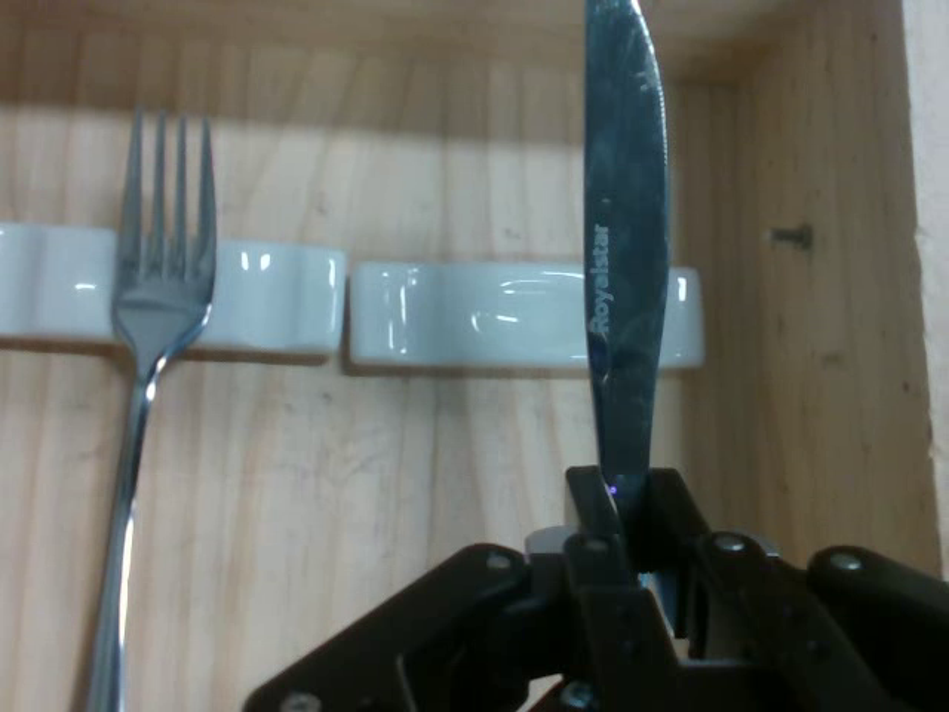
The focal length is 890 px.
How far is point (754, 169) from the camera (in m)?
0.300
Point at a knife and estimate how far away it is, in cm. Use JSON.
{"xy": [625, 152], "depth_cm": 17.1}
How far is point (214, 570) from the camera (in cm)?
26.5
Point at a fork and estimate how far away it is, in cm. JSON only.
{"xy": [163, 292], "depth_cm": 26.1}
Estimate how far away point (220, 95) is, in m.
0.290
